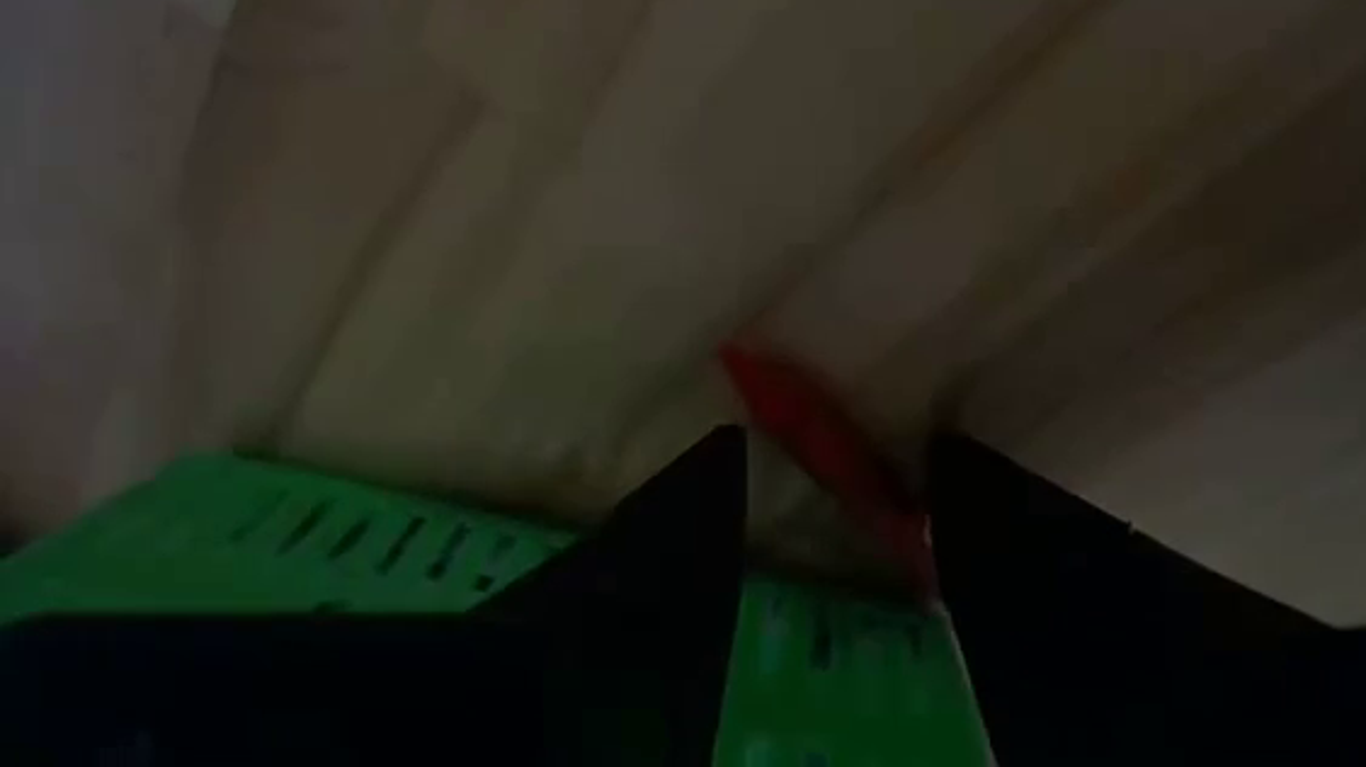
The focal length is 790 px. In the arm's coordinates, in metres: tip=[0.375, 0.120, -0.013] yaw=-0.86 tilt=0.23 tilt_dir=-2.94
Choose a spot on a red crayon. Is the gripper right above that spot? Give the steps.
Red crayon: at (814, 442)
Where the gripper would land: (854, 474)
Offset right in the picture ≈ -0.005 m
Offset up in the picture ≈ 0.010 m
Picture right, in the arm's axes = (cos(yaw), sin(yaw)) = (cos(-0.86), sin(-0.86)) = (0.652, -0.758)
Picture up, in the arm's axes = (-sin(yaw), cos(yaw)) = (0.758, 0.652)
Move = offset right * picture right + offset up * picture up = -0.005 * (0.652, -0.758) + 0.010 * (0.758, 0.652) = (0.004, 0.010) m
Goal = tip + move = (0.375, 0.120) + (0.004, 0.010) = (0.379, 0.130) m
Length of the move = sqrt(0.004^2 + 0.010^2) = 0.011 m
Lined up (within 0.02 m)? 0.011 < 0.02, so yes
